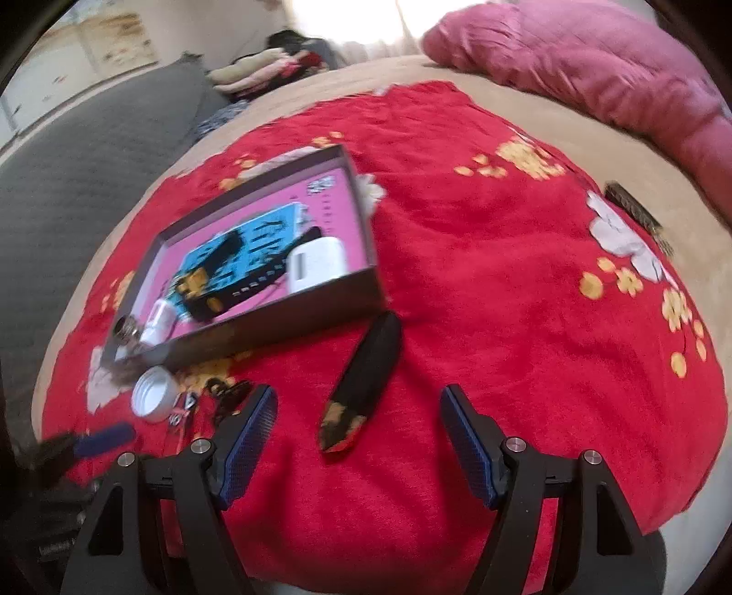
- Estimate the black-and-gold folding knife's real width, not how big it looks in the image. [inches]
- It measures about 1.0 inches.
